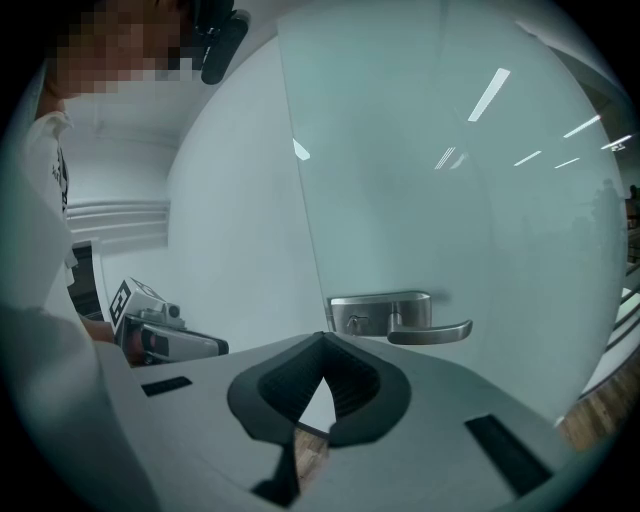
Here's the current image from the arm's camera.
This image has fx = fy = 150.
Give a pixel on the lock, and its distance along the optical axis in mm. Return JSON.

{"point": [378, 312], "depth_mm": 223}

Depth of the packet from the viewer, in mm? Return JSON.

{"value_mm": null}

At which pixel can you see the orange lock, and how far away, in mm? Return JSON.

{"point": null, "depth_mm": null}

